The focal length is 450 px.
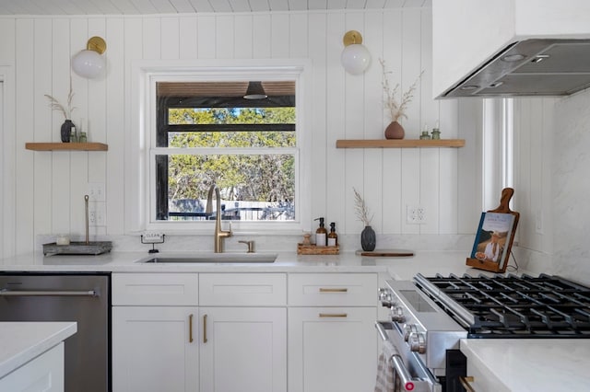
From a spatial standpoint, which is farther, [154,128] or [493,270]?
[154,128]

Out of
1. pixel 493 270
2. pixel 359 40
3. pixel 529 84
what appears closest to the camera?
pixel 529 84

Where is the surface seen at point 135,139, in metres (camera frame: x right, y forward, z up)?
(-1.04, 2.91, 0.37)

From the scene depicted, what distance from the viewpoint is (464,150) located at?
2840 millimetres

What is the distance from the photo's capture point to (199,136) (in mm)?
3002

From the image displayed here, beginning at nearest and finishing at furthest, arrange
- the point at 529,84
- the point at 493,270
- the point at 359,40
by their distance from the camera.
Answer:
the point at 529,84 < the point at 493,270 < the point at 359,40

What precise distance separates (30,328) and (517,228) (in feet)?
7.20

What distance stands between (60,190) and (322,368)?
2017mm

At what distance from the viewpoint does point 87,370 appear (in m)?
2.36

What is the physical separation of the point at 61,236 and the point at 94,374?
37.6 inches

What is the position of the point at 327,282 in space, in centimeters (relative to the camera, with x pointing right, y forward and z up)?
(17, 234, -45)

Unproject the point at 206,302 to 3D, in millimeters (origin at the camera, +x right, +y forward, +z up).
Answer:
(-471, 2359, -564)

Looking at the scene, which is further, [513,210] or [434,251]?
[434,251]

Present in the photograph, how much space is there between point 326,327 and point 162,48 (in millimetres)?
2033

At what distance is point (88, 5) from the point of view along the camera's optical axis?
2768 mm

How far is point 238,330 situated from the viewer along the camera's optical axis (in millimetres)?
2355

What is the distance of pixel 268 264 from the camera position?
2.38m

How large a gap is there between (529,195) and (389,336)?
1078mm

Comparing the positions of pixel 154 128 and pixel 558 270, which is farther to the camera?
pixel 154 128

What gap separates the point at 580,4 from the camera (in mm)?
1008

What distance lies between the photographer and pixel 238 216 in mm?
2990

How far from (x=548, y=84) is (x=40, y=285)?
2.53 metres

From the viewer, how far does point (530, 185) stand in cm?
214
